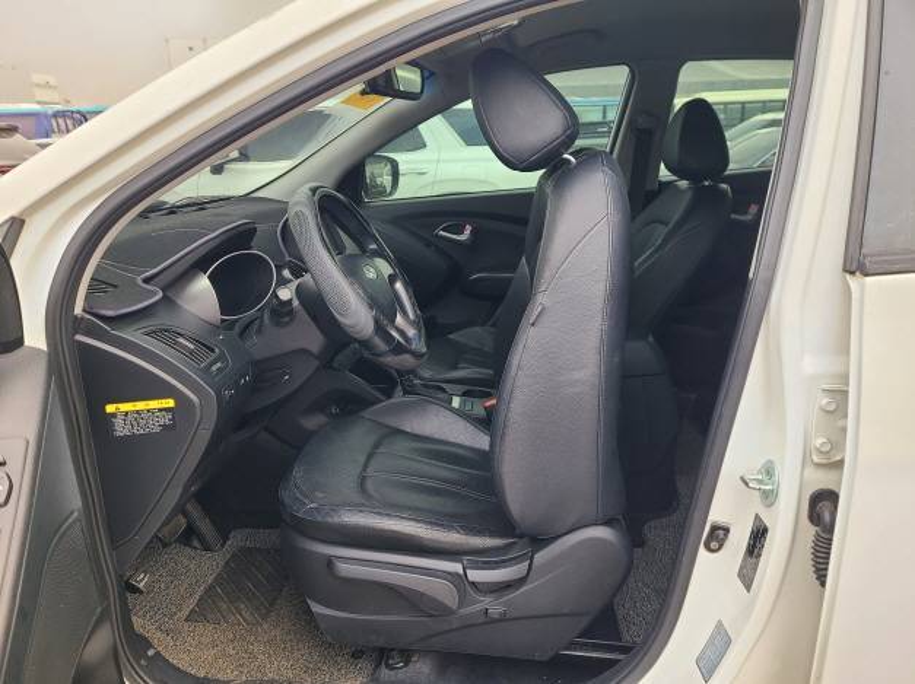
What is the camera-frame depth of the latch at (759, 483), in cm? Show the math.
Edges: (750, 471), (770, 506)
Actual size across the line of sight ~ 5.2 cm
Apparent size = sqrt((770 - 750)**2 + (506 - 471)**2) = 40 px
Focal length ~ 690 px
Depth = focal length * actual size / apparent size = 690 * 5.2 / 40 = 89.7 cm
